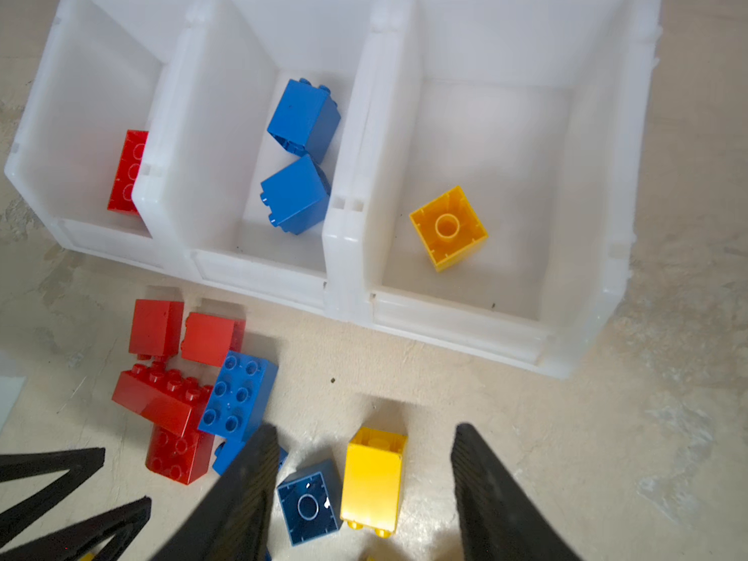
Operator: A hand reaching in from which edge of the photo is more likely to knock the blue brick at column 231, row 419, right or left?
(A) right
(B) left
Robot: B
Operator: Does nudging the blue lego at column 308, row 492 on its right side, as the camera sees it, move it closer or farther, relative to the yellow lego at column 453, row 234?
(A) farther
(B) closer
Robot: A
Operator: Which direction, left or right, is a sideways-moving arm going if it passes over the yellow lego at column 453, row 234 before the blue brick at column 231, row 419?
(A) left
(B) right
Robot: A
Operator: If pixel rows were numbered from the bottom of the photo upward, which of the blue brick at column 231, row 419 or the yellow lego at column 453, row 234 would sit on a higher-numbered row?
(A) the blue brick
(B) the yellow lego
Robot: B
